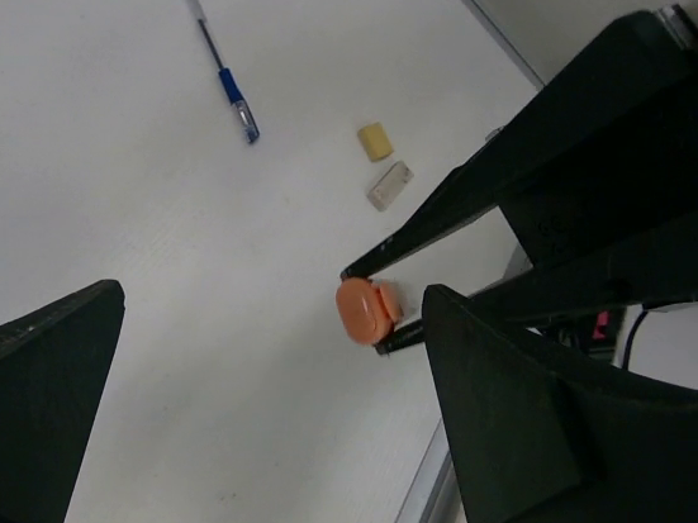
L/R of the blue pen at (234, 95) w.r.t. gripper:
Left.
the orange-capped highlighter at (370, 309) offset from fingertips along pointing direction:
0.3 inches.
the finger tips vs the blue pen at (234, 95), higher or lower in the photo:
Lower.
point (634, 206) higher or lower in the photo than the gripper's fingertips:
Higher.
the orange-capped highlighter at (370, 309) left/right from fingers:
1.3 inches right.
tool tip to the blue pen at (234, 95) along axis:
10.3 inches.
